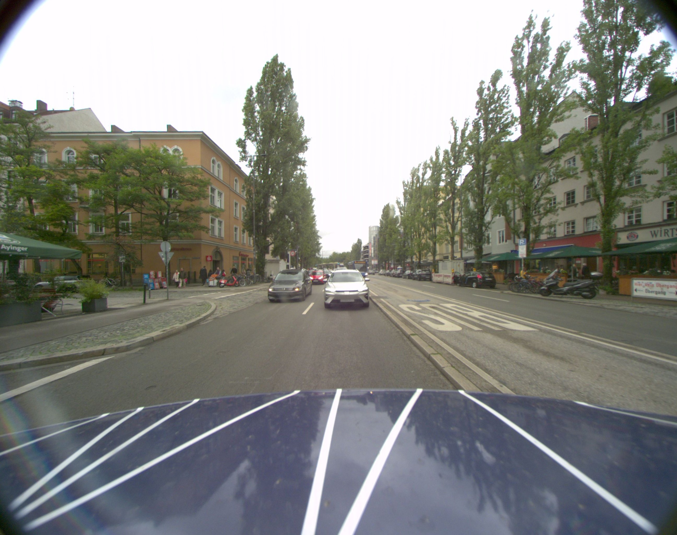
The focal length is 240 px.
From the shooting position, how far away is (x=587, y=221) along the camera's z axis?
2191 cm

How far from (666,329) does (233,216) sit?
38614mm

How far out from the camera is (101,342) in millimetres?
5592

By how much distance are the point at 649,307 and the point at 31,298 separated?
2173 centimetres

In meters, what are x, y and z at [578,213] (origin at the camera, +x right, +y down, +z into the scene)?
(22.62, -5.40, 22.49)

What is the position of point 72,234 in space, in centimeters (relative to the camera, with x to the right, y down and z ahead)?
(-2732, -360, 2430)

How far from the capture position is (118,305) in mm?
11124

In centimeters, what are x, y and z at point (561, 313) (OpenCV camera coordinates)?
(813, 160, 873)

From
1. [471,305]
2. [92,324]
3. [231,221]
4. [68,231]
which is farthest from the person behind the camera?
[231,221]

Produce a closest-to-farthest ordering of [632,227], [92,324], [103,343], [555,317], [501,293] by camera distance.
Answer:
1. [103,343]
2. [92,324]
3. [555,317]
4. [501,293]
5. [632,227]

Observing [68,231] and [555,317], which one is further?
[68,231]

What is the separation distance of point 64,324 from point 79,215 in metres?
30.2

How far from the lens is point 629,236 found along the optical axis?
18553 mm

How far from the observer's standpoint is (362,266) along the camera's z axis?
4347cm

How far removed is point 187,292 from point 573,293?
24.3 meters

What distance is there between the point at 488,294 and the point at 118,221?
110ft

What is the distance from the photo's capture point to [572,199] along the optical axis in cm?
2329

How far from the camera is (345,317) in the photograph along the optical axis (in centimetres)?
813

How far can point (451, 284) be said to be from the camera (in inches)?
935

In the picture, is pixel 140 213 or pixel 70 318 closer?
pixel 70 318

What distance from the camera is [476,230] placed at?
90.0 ft

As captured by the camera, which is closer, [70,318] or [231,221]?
[70,318]

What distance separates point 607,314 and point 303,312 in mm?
11390
